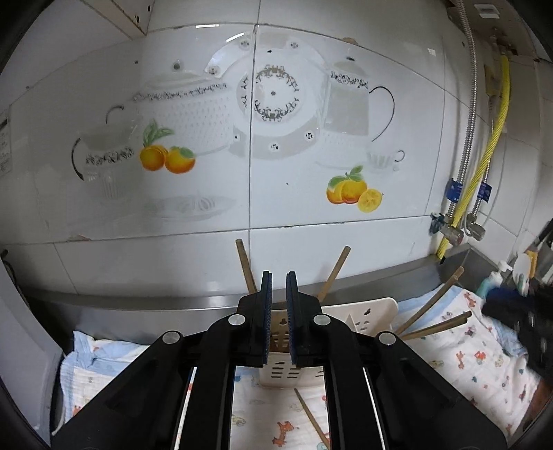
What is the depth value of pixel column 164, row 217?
23.1 cm
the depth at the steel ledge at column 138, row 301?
26.4 cm
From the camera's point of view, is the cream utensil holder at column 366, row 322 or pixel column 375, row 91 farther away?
the cream utensil holder at column 366, row 322
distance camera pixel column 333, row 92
21.2 cm
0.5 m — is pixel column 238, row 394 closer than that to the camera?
yes
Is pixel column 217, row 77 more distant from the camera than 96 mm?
yes
